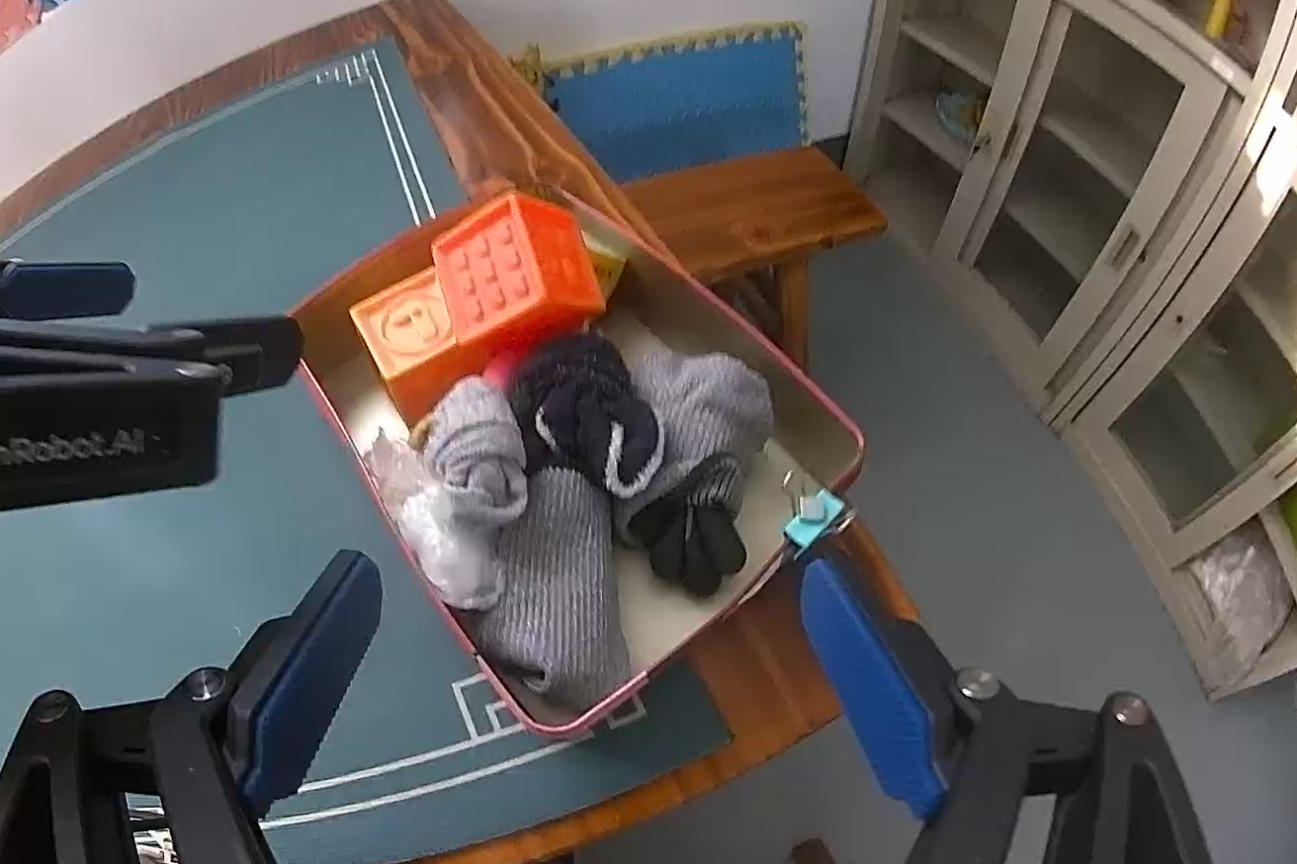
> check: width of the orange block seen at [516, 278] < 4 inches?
yes
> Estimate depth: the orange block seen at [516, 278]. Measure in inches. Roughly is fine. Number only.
10
